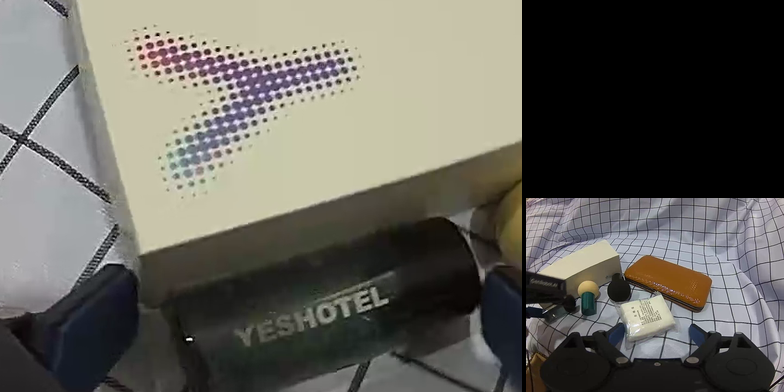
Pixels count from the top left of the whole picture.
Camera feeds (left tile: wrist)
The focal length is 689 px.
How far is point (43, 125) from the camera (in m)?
0.168
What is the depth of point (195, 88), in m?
0.125
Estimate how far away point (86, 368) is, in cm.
11.2
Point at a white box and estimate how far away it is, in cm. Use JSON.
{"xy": [380, 13], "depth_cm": 14.1}
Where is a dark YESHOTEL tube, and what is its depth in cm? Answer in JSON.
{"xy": [325, 327], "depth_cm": 13.6}
